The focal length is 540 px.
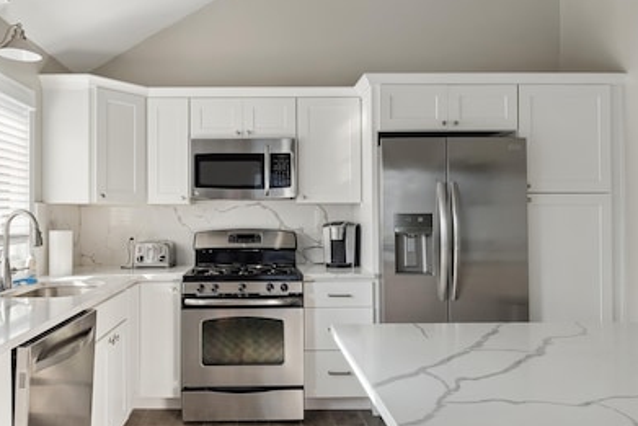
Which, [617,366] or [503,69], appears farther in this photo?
[503,69]

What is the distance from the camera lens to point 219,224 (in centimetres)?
391

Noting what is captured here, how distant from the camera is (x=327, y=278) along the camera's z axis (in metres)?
3.35

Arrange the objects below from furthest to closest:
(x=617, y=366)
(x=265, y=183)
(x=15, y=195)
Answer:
(x=265, y=183) → (x=15, y=195) → (x=617, y=366)

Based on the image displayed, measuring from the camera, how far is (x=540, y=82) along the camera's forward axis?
3.38 metres

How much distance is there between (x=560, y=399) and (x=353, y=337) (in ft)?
1.77

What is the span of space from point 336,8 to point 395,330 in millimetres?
3144

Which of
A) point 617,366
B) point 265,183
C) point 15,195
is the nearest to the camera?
point 617,366

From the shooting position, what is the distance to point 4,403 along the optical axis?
1564mm

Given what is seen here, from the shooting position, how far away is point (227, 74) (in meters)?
3.90

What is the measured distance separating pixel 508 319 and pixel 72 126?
9.55ft

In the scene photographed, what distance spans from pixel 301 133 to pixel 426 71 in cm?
112

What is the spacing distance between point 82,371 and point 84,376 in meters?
0.04

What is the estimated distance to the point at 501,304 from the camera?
3238 mm

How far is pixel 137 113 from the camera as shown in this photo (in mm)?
3505

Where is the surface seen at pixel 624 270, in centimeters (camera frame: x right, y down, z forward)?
(185, 35, 337)

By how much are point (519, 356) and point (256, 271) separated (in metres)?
2.49

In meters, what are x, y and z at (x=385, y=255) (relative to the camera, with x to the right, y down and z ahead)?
(0.40, 0.25, 3.23)

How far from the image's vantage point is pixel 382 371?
1050 mm

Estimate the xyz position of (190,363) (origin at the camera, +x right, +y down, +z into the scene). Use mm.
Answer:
(-785, 909, 3218)

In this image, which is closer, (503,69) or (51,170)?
(51,170)

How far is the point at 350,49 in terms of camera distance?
3988mm

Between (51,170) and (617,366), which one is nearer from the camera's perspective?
(617,366)
